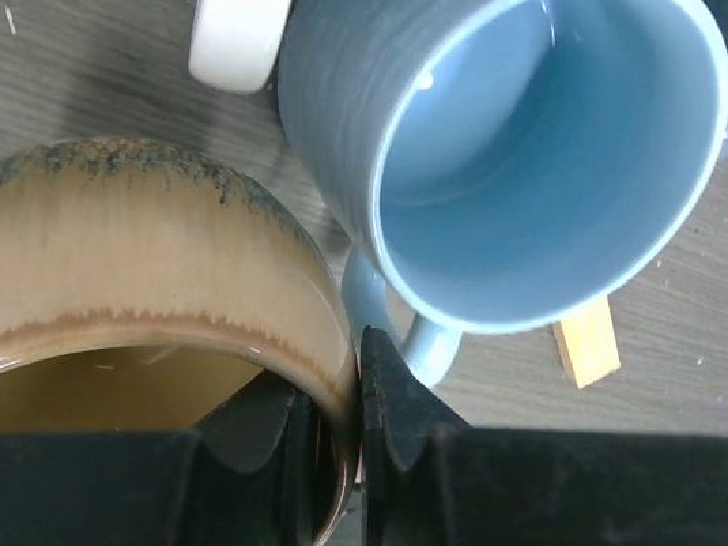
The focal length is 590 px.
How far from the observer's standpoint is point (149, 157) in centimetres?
10.8

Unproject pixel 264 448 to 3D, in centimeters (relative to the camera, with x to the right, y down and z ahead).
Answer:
(-1.3, 2.2, 7.5)

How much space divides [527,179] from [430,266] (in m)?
0.058

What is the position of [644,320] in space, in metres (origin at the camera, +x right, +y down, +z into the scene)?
(0.147, 0.025, 0.313)

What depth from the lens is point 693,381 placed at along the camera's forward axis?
1.176 feet

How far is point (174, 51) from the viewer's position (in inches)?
7.00

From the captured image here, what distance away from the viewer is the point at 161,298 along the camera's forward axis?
87mm

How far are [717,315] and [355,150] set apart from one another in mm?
286

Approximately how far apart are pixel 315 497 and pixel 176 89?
133 millimetres

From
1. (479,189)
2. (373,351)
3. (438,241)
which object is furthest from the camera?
(479,189)

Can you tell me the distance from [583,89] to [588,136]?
1.5 cm

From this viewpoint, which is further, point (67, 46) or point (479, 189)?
point (479, 189)

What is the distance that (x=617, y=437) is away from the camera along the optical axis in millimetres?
35

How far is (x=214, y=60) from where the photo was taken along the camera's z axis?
4.41 inches

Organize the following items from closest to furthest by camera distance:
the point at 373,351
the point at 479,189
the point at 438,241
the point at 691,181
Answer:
the point at 373,351, the point at 691,181, the point at 438,241, the point at 479,189

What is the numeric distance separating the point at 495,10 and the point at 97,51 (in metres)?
0.122

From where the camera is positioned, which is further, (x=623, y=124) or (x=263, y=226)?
(x=623, y=124)

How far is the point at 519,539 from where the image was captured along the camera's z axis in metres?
0.031

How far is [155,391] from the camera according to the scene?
0.160 meters

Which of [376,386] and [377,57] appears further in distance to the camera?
[377,57]

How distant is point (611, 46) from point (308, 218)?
0.378 feet

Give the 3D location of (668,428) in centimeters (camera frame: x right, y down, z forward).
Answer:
(19.5, 9.9, 38.1)

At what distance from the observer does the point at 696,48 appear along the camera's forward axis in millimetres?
133
